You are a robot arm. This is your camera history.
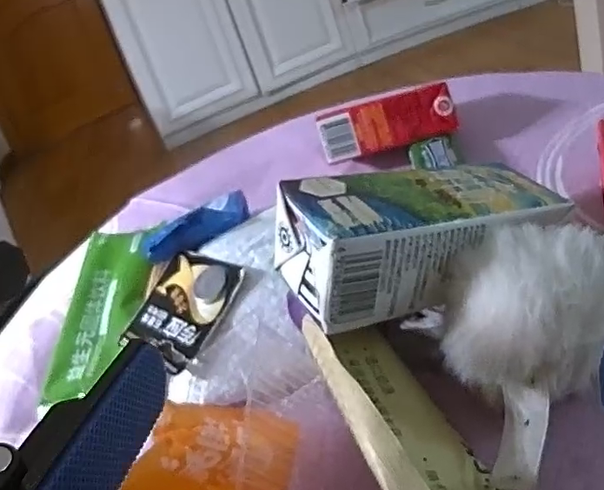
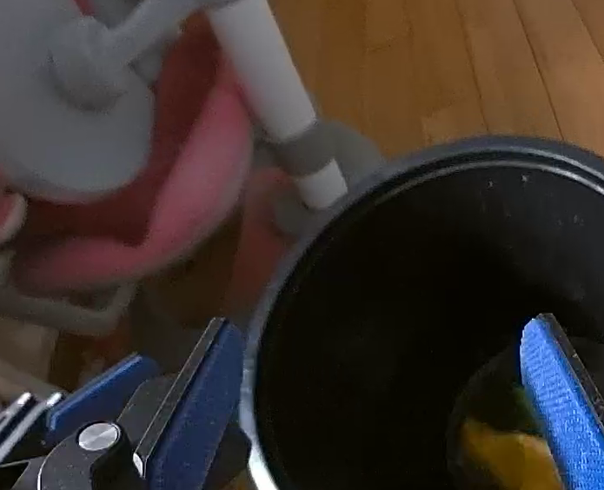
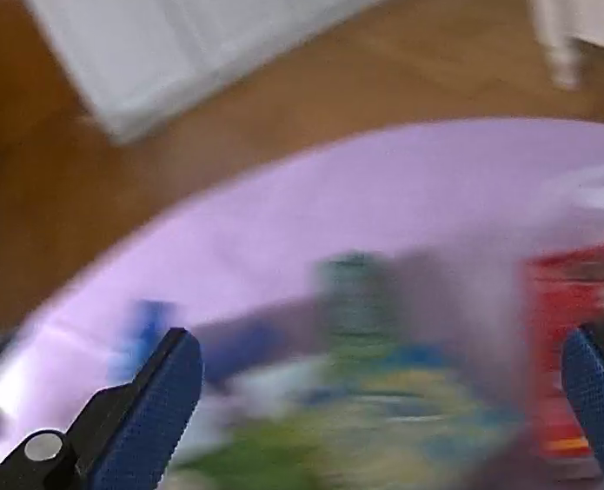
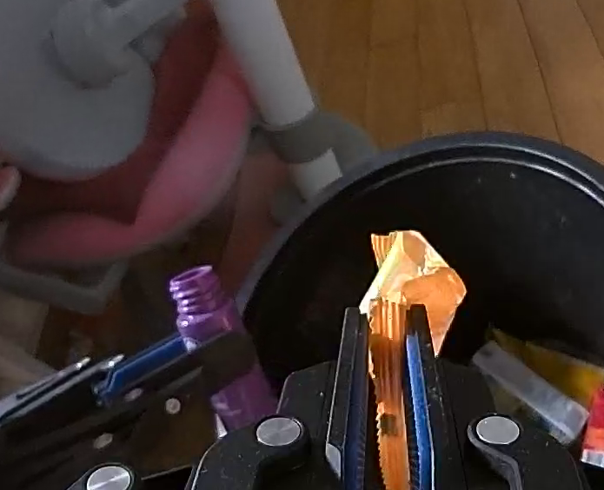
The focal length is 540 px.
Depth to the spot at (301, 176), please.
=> ~774 mm
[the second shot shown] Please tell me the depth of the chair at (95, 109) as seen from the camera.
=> ~556 mm
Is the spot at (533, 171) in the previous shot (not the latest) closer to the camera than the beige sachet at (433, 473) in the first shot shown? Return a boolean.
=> false
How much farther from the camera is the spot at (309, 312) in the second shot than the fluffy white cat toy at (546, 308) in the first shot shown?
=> 216 mm
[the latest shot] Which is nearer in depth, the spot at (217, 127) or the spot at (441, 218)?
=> the spot at (441, 218)
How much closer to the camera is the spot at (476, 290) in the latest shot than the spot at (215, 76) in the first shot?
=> 1591 mm
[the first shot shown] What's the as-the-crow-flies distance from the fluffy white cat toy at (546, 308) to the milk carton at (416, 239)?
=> ~50 mm
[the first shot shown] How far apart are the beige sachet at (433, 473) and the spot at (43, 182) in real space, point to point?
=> ~2668 mm
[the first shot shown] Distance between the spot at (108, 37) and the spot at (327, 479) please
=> ~3178 mm
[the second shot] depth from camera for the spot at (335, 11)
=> ~1417 mm
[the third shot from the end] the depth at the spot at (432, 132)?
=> ~975 mm
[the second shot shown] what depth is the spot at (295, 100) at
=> ~663 mm
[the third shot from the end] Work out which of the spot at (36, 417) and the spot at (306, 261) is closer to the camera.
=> the spot at (36, 417)
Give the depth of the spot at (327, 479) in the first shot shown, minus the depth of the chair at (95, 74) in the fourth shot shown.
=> -335 mm
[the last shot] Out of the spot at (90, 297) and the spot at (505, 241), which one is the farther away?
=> the spot at (90, 297)
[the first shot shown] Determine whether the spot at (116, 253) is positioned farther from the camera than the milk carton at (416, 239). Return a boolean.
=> true
